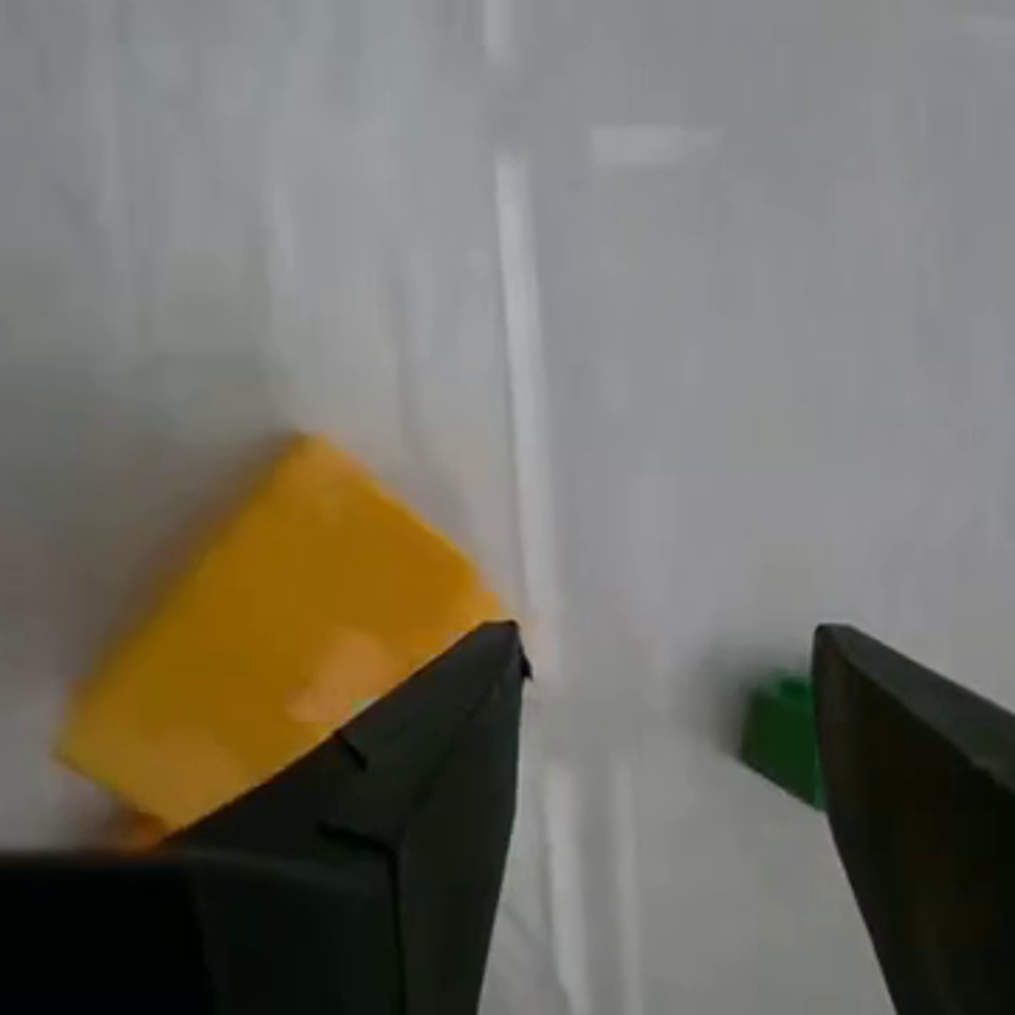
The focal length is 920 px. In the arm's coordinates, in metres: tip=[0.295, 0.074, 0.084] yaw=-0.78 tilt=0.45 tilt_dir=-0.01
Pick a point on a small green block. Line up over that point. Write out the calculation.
Small green block: pixel (785, 734)
Where the gripper would land: (488, 570)
Error right in the image: about 0.070 m
Error up in the image: about -0.041 m
Image right, in the arm's axes = (cos(yaw), sin(yaw)) = (cos(-0.78), sin(-0.78)) = (0.711, -0.703)
Image up, in the arm's axes = (-sin(yaw), cos(yaw)) = (0.703, 0.711)
Move = error right * image right + error up * image up = 0.070 * (0.711, -0.703) + (-0.041) * (0.703, 0.711) = (0.021, -0.078) m
Target = tip + move = (0.295, 0.074) + (0.021, -0.078) = (0.316, -0.004) m
Distance to move = sqrt(0.021^2 + (-0.078)^2) = 0.081 m
Lined up already (within 0.02 m)? 0.081 >= 0.02, so no
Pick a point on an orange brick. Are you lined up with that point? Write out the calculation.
Orange brick: pixel (272, 644)
Where the gripper would land: (488, 570)
Error right in the image: about -0.045 m
Error up in the image: about -0.007 m
Image right, in the arm's axes = (cos(yaw), sin(yaw)) = (cos(-0.78), sin(-0.78)) = (0.711, -0.703)
Image up, in the arm's axes = (-sin(yaw), cos(yaw)) = (0.703, 0.711)
Move = error right * image right + error up * image up = -0.045 * (0.711, -0.703) + (-0.007) * (0.703, 0.711) = (-0.037, 0.027) m
Target = tip + move = (0.295, 0.074) + (-0.037, 0.027) = (0.258, 0.101) m
Distance to move = sqrt((-0.037)^2 + 0.027^2) = 0.046 m
Lined up (within 0.02 m)? 0.046 >= 0.02, so no
